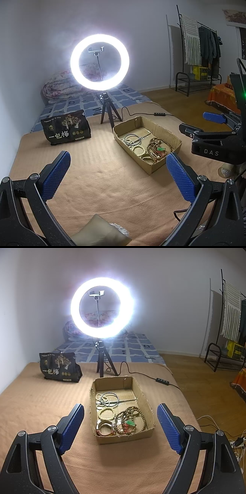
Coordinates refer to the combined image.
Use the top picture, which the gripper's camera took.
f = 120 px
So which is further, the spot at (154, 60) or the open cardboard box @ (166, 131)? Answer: The spot at (154, 60)
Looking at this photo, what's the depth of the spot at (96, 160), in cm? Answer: 44.0 cm
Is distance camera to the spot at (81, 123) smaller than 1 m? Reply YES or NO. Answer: YES
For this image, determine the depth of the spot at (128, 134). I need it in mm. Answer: 556 mm
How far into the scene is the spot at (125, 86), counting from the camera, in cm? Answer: 136.8 cm
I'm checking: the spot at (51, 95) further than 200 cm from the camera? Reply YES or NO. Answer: NO
